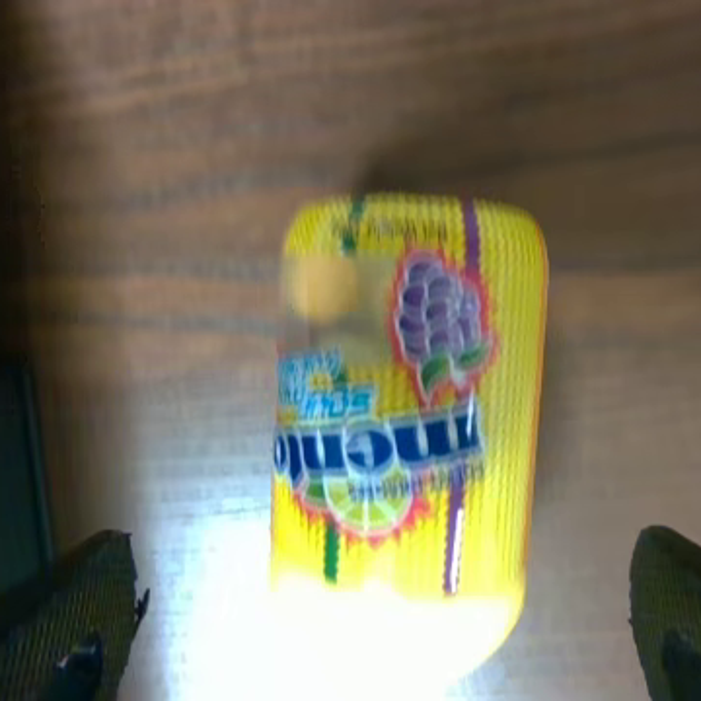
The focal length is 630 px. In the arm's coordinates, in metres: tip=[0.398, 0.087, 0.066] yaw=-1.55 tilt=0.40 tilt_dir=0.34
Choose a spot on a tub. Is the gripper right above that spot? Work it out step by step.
Tub: pixel (400, 633)
Going straight down, the gripper lands at: (388, 534)
Error right in the picture ≈ 0.002 m
Error up in the picture ≈ -0.020 m
Picture right, in the arm's axes = (cos(yaw), sin(yaw)) = (cos(-1.55), sin(-1.55)) = (0.021, -1.000)
Picture up, in the arm's axes = (-sin(yaw), cos(yaw)) = (1.000, 0.021)
Move = error right × picture right + error up × picture up = 0.002 × (0.021, -1.000) + (-0.020) × (1.000, 0.021) = (-0.020, -0.002) m
Target = tip + move = (0.398, 0.087) + (-0.020, -0.002) = (0.378, 0.085) m
Distance to move = √((-0.020)² + (-0.002)²) = 0.02010 m
Lined up (within 0.02 m)? 0.02010 ≥ 0.02, so no
